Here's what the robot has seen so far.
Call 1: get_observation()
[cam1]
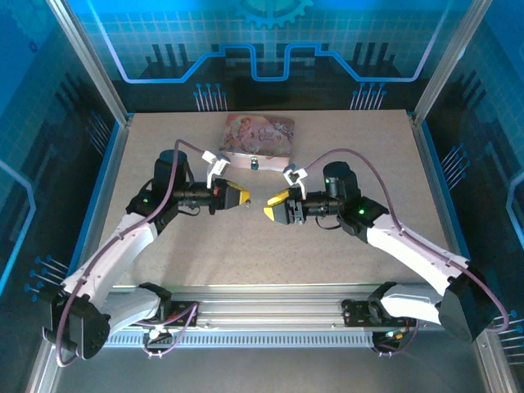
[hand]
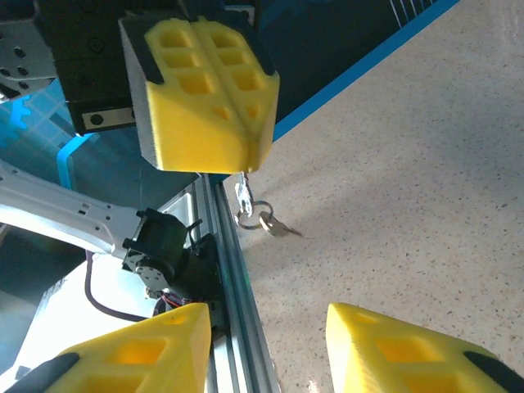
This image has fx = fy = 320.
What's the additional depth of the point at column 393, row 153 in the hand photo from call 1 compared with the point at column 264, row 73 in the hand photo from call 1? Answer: 12.9 inches
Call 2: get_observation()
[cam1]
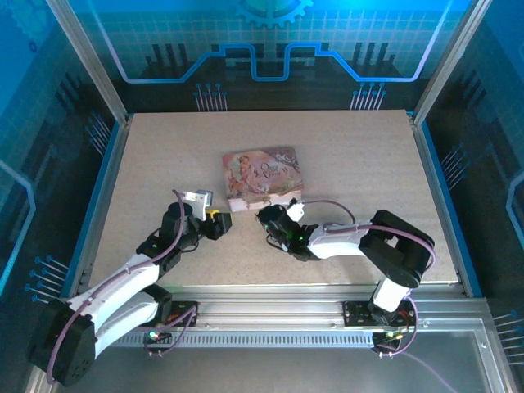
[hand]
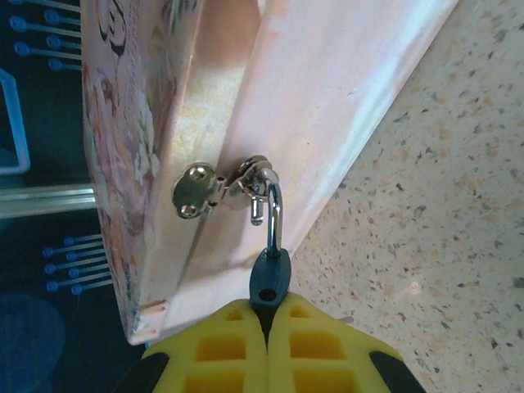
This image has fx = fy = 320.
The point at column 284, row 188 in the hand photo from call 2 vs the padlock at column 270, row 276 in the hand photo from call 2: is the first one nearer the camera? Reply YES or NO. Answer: NO
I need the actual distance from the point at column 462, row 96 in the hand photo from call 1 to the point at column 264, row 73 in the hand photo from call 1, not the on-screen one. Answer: 17.1 inches
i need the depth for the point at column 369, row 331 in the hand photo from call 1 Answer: 2.8 inches
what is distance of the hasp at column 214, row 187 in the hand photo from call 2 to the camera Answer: 3.8 inches
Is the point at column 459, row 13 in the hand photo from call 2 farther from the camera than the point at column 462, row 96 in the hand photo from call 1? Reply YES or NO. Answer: NO
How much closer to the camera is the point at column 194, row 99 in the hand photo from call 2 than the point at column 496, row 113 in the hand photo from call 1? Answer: 12.6 inches
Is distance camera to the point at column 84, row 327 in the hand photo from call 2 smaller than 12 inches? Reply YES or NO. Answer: NO
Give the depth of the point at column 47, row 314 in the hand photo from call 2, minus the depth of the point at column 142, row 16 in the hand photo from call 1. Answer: 18.2 inches
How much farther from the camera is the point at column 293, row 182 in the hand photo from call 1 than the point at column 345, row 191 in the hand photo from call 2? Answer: 15.5 inches
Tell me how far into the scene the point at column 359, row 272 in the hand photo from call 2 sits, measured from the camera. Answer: 5.8 inches
